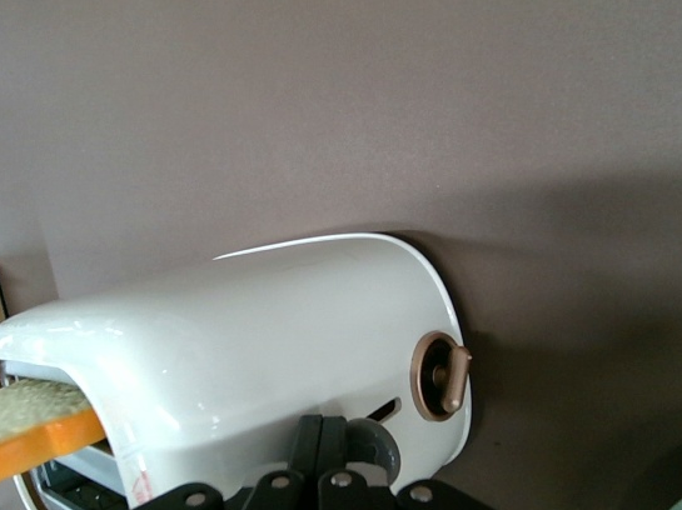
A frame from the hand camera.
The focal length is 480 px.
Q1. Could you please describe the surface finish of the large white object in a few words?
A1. Smooth and glossy

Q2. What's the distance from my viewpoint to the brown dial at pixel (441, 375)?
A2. about 8.2 inches

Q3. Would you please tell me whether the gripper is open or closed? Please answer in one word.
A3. Closed

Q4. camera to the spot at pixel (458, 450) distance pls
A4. about 9.6 inches

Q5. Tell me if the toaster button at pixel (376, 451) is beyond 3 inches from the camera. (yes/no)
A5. yes

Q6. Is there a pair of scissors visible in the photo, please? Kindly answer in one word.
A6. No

